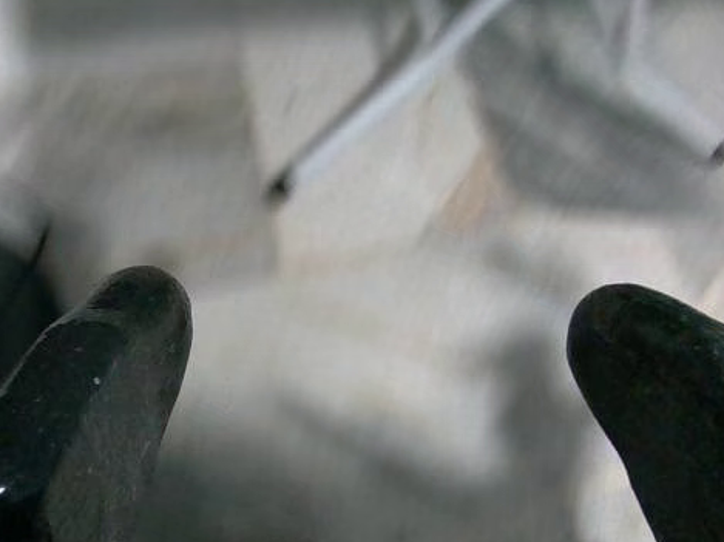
> Please estimate how far the surface at (592, 366) lies from the surface at (253, 244).
63.3 cm
> Compare the depth of the surface at (670, 274) and the surface at (592, 366). Which is farther?
the surface at (670, 274)
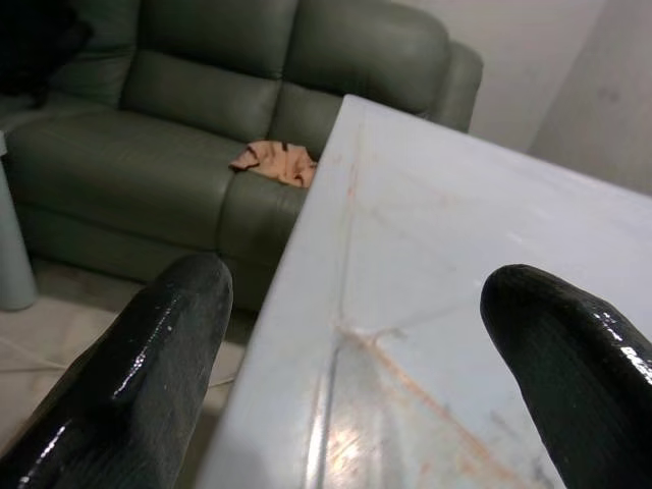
> Please estimate how far the surface at (351, 246) lies from the surface at (333, 312).
7.2 cm
> Compare the depth of the surface at (517, 300) and the surface at (333, 312). Which is farther?
the surface at (333, 312)
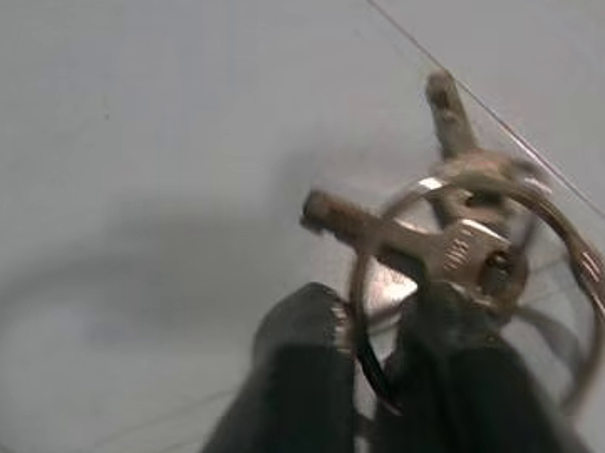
> Please estimate how far the surface at (310, 104) lies from the surface at (357, 354).
7.1 cm
> Compare the depth of the surface at (310, 104) and the surface at (357, 354). Which is farther?
the surface at (310, 104)
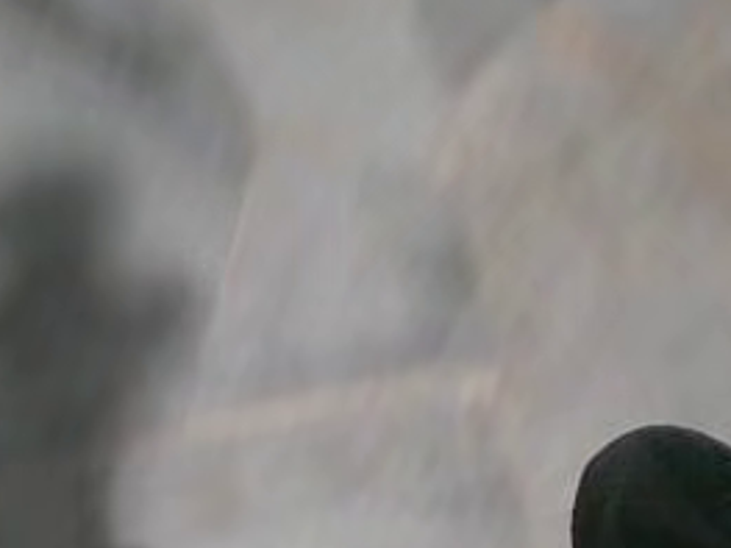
> Please estimate how far the surface at (179, 179) lies from the surface at (123, 201).
3.4 cm
